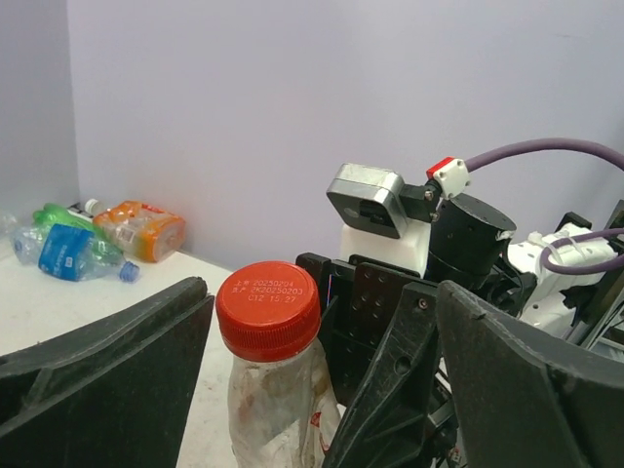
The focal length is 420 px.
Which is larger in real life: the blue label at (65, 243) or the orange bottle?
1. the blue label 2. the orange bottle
2. the orange bottle
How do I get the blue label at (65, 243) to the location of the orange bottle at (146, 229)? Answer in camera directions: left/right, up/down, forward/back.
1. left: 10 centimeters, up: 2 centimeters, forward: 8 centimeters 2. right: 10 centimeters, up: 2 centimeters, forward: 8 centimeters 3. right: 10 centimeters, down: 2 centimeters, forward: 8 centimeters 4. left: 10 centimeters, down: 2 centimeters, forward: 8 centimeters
2. right: 10 centimeters, up: 2 centimeters, forward: 8 centimeters
